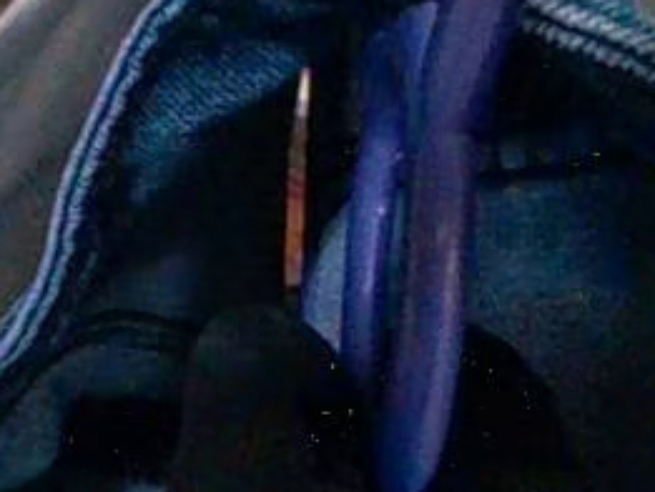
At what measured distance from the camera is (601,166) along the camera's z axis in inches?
3.83

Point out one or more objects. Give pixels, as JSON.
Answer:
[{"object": "purple hanger", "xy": [442, 146]}]

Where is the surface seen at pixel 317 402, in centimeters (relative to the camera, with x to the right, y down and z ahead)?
(-0.1, 1.1, 7.3)

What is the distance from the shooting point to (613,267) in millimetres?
101

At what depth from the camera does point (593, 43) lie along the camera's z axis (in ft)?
0.224

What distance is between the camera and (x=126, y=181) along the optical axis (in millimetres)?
113

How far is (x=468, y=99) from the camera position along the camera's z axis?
0.227 ft

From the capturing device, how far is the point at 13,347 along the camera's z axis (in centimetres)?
12.8

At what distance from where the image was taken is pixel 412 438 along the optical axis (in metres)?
0.070

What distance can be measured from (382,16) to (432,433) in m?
0.035

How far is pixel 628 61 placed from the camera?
70 millimetres

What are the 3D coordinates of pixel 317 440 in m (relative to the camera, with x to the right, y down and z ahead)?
(-0.001, 0.013, 0.069)
